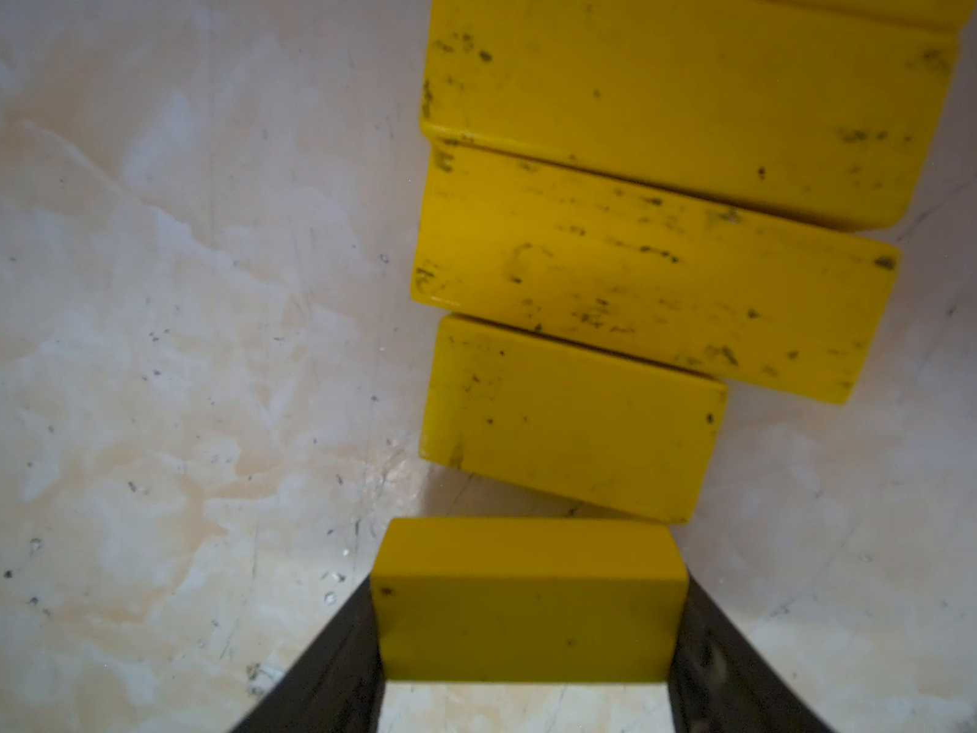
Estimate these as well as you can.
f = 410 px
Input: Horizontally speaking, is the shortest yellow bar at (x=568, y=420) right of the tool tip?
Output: Yes.
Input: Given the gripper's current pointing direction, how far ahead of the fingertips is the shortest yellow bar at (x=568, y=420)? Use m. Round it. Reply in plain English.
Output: The gripper's remaining advance to be level with the shortest yellow bar at (x=568, y=420) is 0.01 metres.
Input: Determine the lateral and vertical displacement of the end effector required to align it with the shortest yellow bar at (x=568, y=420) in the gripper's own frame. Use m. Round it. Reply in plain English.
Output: Aligning the claw with the shortest yellow bar at (x=568, y=420) in the gripper frame takes 0.01 metres to the right and 0.04 metres up.
